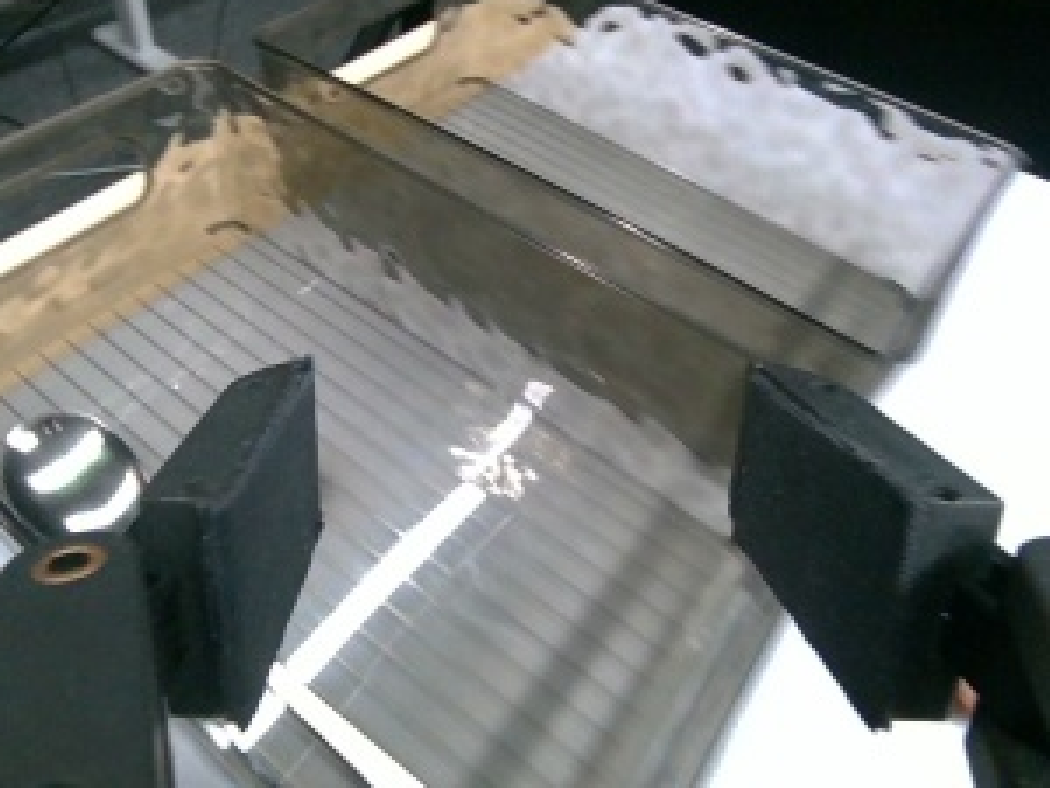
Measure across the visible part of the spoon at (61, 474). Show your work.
Physical size ≈ 3.7 cm
Edges: (5, 474), (138, 474)
Size in the image = 138 - 5 = 133 px
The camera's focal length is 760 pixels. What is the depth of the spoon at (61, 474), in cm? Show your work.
Depth = focal length × physical size / size in the image = 760 × 3.7 / 133 = 21.1 cm
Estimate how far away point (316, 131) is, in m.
0.26
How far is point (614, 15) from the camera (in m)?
0.35
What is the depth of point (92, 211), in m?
0.28
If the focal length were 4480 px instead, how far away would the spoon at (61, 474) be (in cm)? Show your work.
Depth = focal length × physical size / size in the image = 4480 × 3.7 / 133 = 124.6 cm
